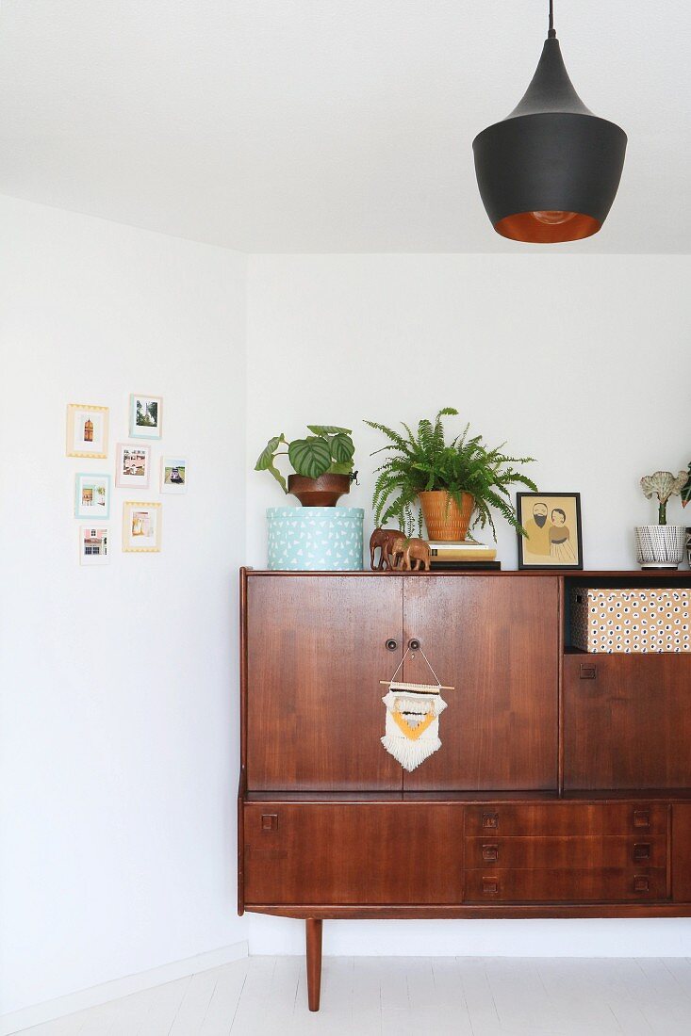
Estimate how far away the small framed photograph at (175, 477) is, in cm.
316.2
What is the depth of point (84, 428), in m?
2.971
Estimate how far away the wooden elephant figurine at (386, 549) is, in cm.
296.7
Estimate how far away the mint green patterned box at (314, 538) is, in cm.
295.1
